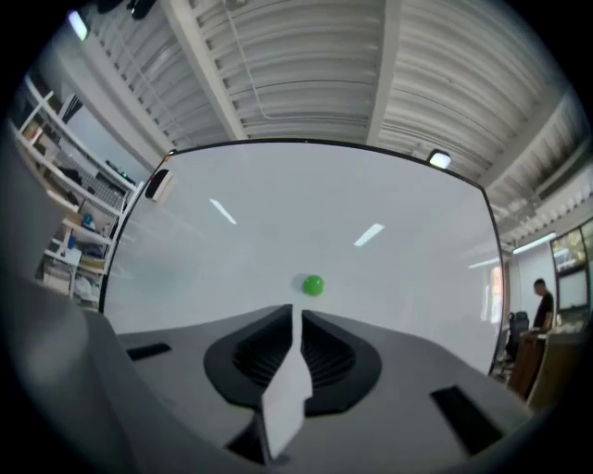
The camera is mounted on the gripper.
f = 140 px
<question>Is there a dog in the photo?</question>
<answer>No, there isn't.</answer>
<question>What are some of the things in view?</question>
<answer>Whiteboard, round object, gripper, shelves, ceiling beams, person</answer>
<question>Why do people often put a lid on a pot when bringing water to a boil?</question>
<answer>A lid traps heat and steam, so the water boils faster.</answer>
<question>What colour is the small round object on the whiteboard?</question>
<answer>Green</answer>
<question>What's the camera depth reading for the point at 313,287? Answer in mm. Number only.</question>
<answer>193</answer>
